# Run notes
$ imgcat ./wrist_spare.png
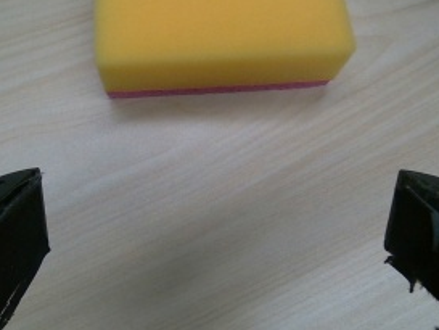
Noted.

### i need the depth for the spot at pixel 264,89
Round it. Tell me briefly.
Depth: 17 centimeters.

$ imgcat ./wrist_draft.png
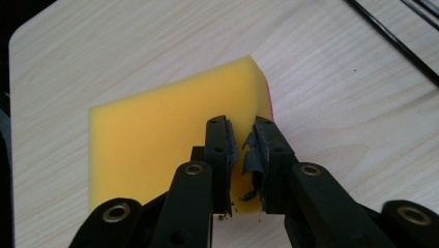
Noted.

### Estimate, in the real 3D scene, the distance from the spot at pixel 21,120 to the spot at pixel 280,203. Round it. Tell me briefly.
I get 30 centimeters.

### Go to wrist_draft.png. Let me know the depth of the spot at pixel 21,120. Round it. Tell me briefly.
Estimated at 25 centimeters.

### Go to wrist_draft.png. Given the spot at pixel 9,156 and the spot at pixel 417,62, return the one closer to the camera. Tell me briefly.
Should be the spot at pixel 417,62.

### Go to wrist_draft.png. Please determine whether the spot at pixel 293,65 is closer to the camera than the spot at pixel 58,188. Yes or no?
Yes.

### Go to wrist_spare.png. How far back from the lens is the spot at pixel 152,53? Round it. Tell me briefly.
It's roughly 14 centimeters from the lens.

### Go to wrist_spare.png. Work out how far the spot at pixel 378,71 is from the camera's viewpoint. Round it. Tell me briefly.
Looks like 19 centimeters.

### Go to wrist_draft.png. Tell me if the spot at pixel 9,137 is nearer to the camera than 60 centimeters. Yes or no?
Yes.

